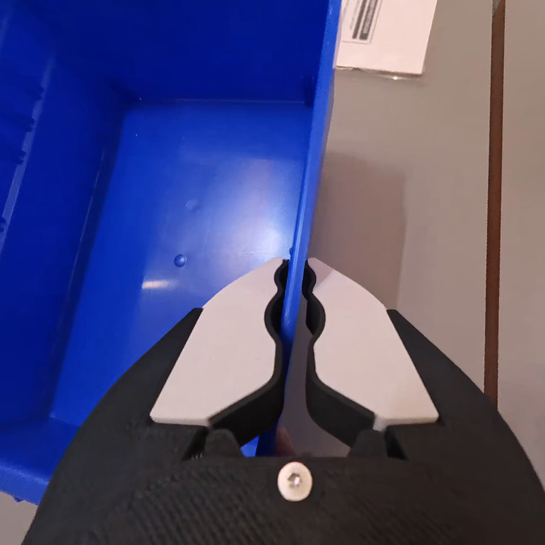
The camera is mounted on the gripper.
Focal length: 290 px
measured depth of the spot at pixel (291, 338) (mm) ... 105
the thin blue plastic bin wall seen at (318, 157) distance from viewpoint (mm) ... 111
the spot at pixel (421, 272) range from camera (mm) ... 223
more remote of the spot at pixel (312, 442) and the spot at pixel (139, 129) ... spot at pixel (139, 129)
